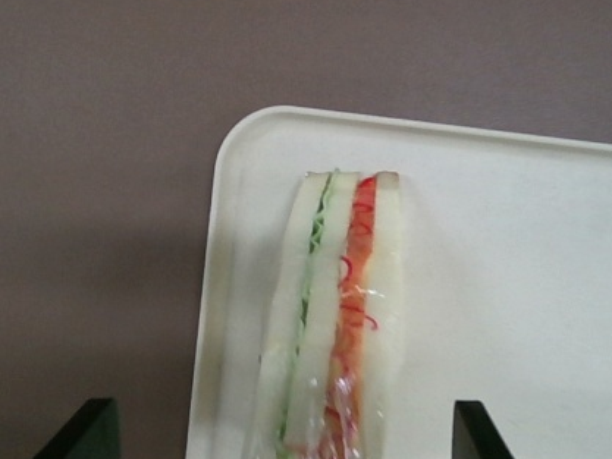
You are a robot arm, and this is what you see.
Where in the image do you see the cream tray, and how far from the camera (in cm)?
592,307, 27.9 cm
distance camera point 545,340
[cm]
about 28.3 cm
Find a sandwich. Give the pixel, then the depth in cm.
333,343, 21.8 cm
